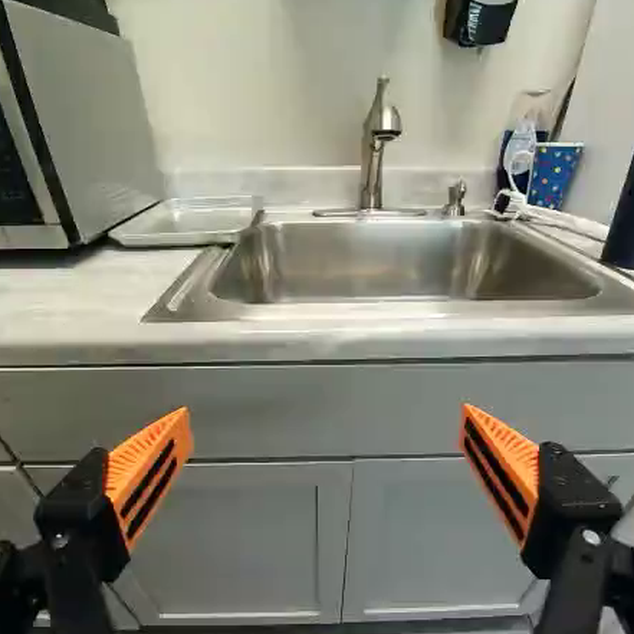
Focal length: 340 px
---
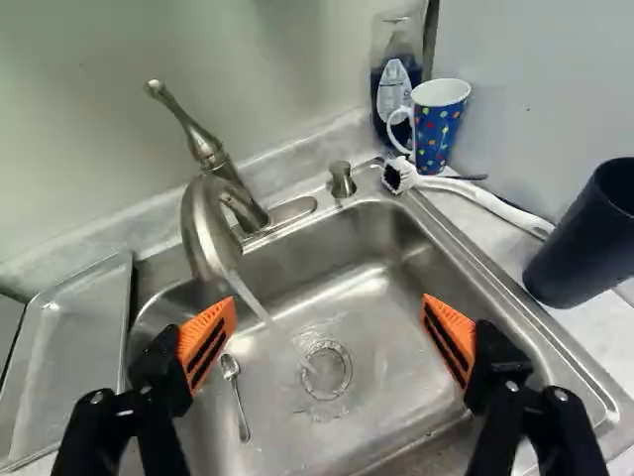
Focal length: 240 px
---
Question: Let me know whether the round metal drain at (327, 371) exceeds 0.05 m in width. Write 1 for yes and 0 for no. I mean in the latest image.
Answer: 1

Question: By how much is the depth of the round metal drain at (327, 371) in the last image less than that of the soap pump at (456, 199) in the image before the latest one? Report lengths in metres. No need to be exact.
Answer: 0.26

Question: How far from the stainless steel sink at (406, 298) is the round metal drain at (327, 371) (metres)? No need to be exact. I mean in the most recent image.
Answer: 0.24

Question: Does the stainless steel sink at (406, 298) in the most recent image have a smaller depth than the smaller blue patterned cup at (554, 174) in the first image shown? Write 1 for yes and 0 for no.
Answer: 1

